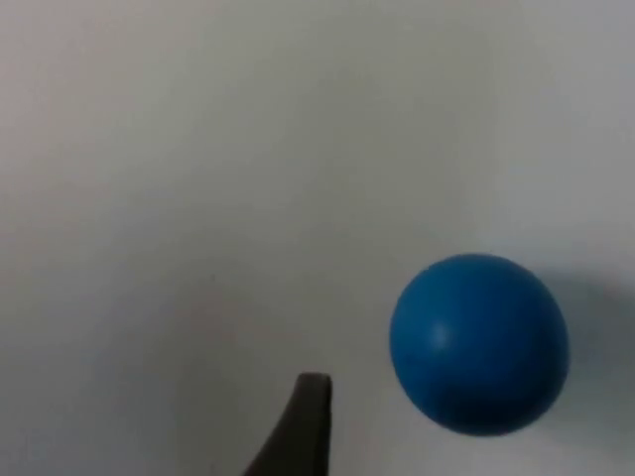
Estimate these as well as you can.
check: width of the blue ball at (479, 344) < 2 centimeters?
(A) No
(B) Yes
A
